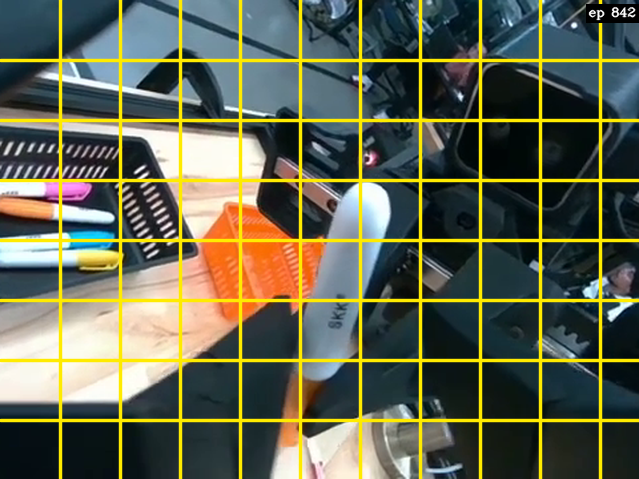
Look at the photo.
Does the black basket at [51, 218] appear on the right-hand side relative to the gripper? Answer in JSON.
{"estimate": false}
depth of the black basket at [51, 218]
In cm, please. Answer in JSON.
{"estimate_cm": 31.6}
